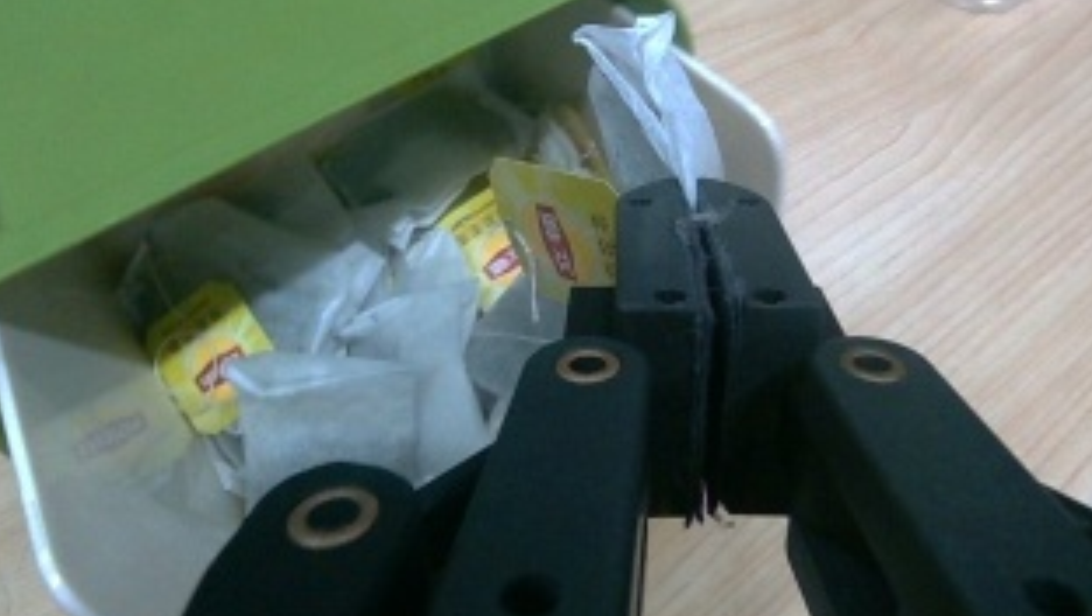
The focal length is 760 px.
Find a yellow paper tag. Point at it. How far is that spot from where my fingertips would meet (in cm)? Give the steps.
Where the fingertips would meet: at (681, 271), depth ≈ 11.4 cm
Yellow paper tag: at (474, 222), depth ≈ 21.1 cm
Forward = object depth - fingertip depth = 21.1 - 11.4 = 9.7 cm
Right of the fingertips ≈ -4.9 cm
Down from the fingertips ≈ -0.7 cm
Straight-line distance = √(forward² + right² + down²) = √(9.7² + (-4.9)² + (-0.7)²) = 10.9 cm
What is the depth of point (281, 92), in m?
0.14
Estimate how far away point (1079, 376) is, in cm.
23.5
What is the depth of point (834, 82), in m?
0.32
